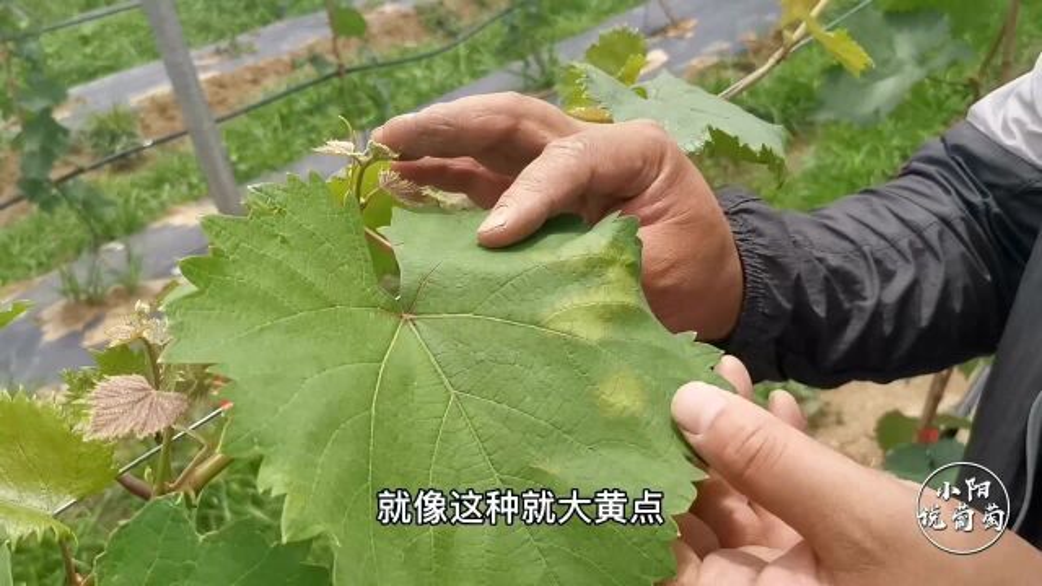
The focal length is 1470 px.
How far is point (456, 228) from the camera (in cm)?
61.5
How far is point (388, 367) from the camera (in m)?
0.552
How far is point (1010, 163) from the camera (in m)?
0.841
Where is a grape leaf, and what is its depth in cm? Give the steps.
Position in the image: (692, 118)
Endpoints: (586, 80), (783, 150)
Size in the image = √((783 - 586)² + (150 - 80)²) = 209 px
Actual size ≈ 11.0 cm
Distance from the camera = focal length × actual size / size in the image = 1470 × 11.0 / 209 = 77.4 cm
